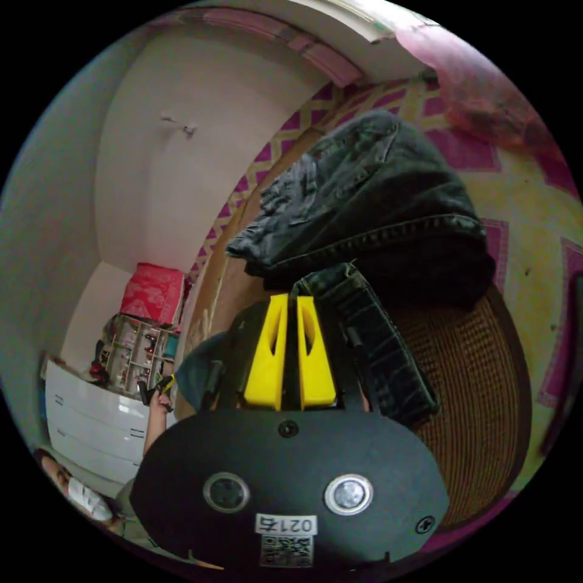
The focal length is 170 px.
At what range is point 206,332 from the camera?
105.6 centimetres

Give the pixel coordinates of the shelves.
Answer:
(136, 358)
